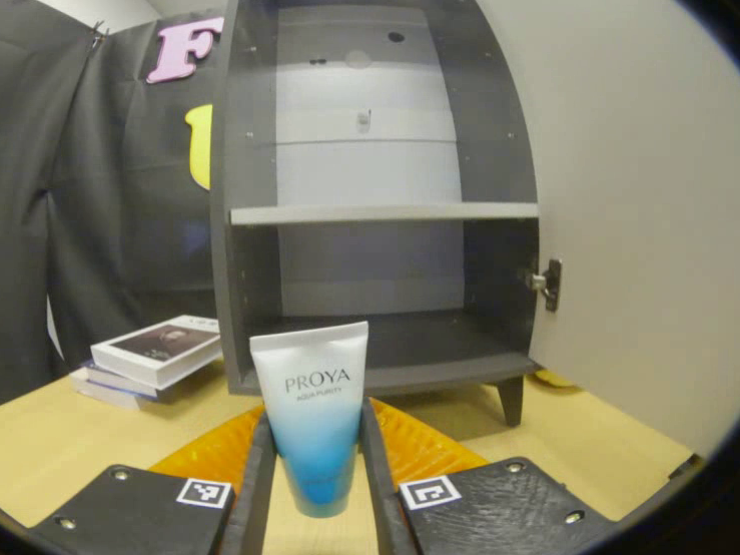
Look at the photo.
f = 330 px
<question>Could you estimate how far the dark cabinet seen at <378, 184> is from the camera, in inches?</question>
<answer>24.1</answer>
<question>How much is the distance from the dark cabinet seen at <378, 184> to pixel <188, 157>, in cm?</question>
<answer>62.5</answer>
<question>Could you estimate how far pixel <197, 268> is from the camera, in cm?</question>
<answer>85.4</answer>
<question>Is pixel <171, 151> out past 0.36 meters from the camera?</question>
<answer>yes</answer>
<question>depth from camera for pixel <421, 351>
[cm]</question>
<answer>44.6</answer>
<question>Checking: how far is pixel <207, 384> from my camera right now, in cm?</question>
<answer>57.6</answer>
